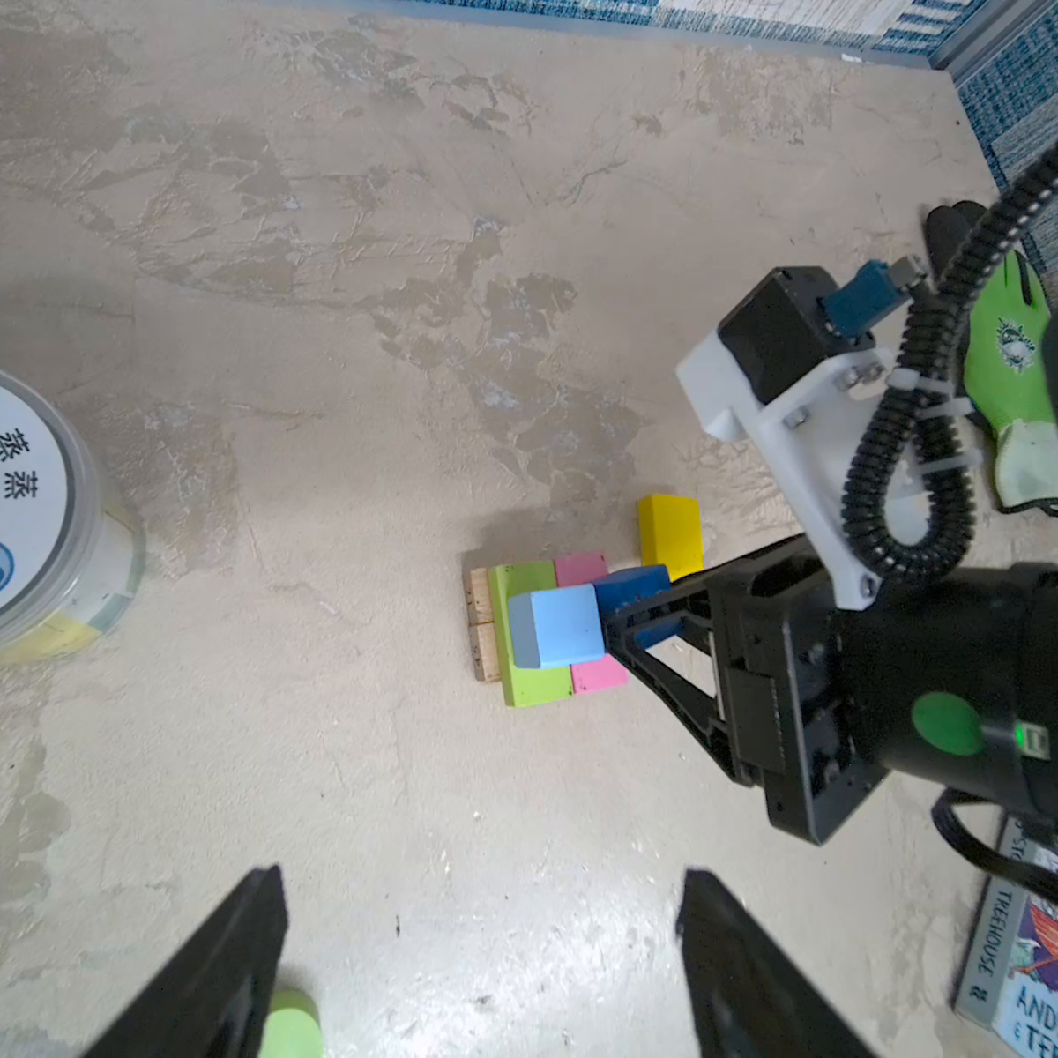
What width must the gripper clear to close on the light-blue cube at 554,619?
Options: 2.1 centimetres | 6.9 centimetres | 12.5 centimetres | 3.8 centimetres
Answer:
3.8 centimetres
How far from the camera would you say the light-blue cube at 554,619 is?
Options: 24.6 centimetres | 14.4 centimetres
Answer:
24.6 centimetres
